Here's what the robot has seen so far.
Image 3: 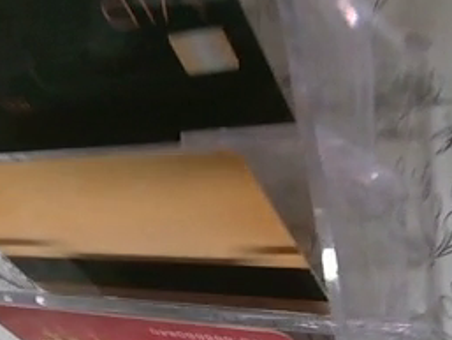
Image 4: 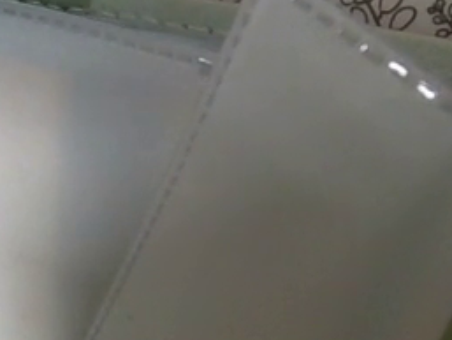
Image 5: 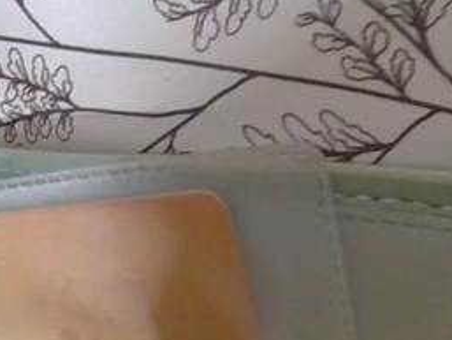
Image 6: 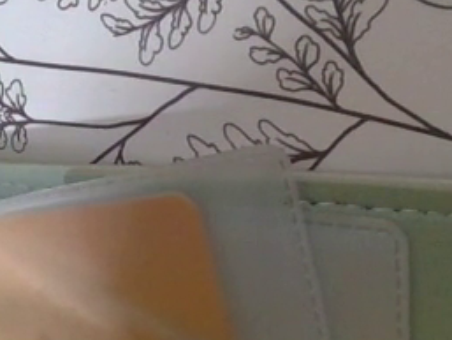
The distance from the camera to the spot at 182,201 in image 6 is 3.3 inches.
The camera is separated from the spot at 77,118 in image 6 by 3.6 inches.
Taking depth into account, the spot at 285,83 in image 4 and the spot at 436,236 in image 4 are 0.9 inches apart.
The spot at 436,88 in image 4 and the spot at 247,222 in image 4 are 1.0 inches apart.
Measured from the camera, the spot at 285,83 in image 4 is 2.9 inches away.
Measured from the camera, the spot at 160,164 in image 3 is 4.8 inches away.
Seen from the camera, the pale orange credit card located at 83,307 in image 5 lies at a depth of 3.6 inches.
